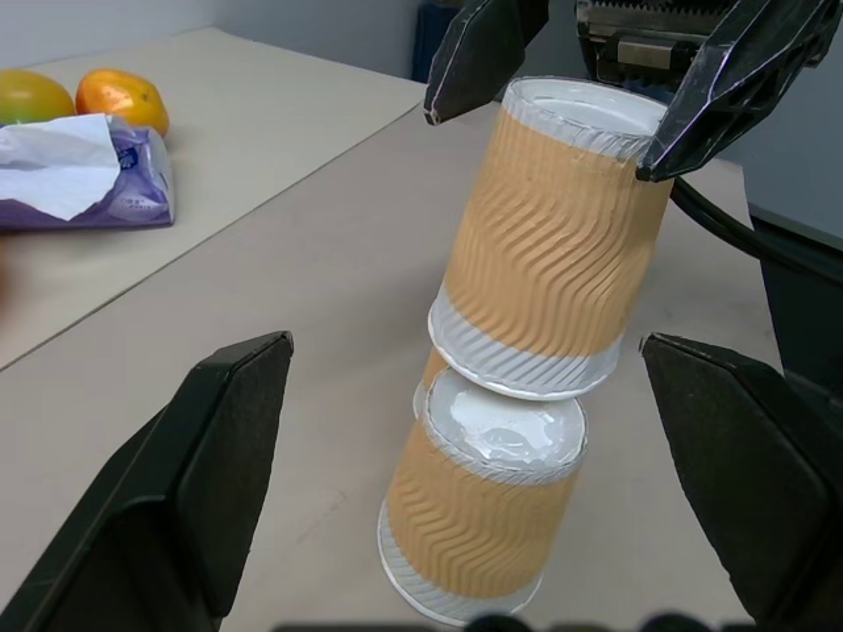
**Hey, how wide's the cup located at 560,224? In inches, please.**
2.1 in

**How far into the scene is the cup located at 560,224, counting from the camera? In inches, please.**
5.2 in

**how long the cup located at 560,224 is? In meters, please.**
0.093 m

